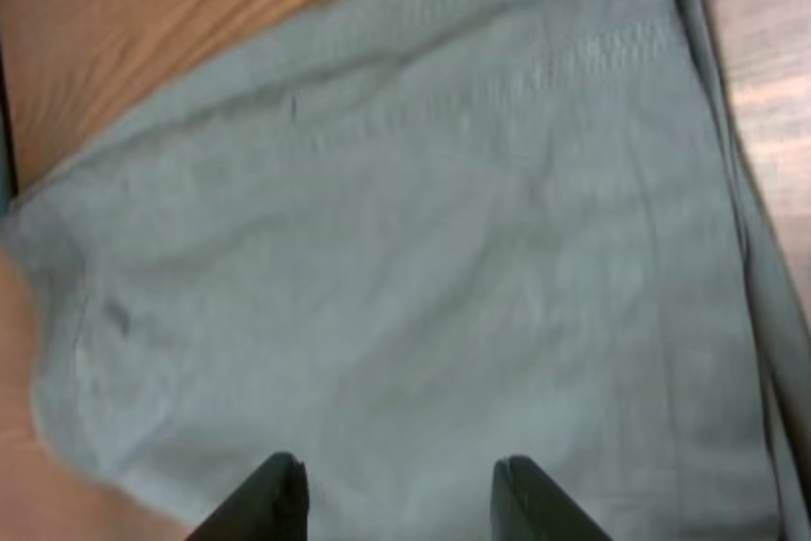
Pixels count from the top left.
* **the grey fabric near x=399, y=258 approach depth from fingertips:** 0.201m
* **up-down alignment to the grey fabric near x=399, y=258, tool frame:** down by 0.056m
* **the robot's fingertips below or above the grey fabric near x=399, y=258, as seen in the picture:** below
